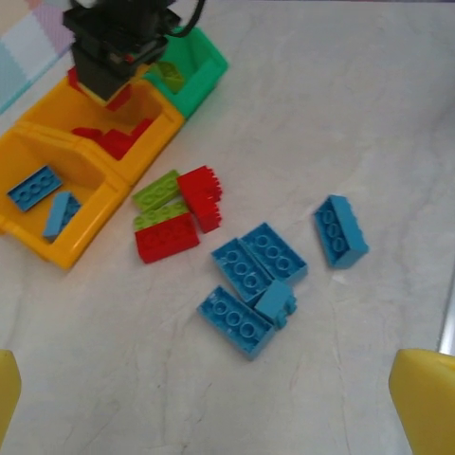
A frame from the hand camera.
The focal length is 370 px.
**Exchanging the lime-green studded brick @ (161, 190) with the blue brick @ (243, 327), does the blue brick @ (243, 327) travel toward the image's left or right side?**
left

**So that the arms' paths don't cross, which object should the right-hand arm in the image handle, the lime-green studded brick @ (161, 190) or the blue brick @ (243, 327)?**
the blue brick

